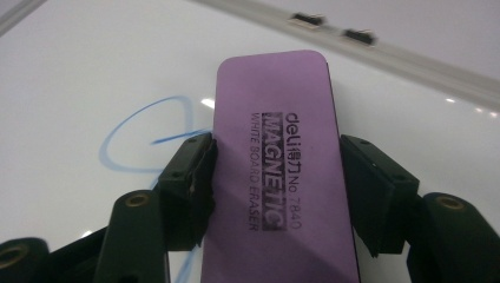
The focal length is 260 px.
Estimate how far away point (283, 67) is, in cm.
9.9
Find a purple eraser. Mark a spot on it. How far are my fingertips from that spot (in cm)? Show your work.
Where the fingertips would meet: at (269, 156), depth ≈ 11.2 cm
Purple eraser: at (278, 237), depth ≈ 7.6 cm
Ahead = object depth - fingertip depth = 7.6 - 11.2 = -3.6 cm
Right of the fingertips ≈ 0.0 cm
Down from the fingertips ≈ 2.2 cm
Straight-line distance = sqrt(ahead^2 + right^2 + down^2) = sqrt((-3.6)^2 + 0.0^2 + 2.2^2) = 4.2 cm
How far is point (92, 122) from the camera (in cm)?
15.1
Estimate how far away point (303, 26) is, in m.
0.16
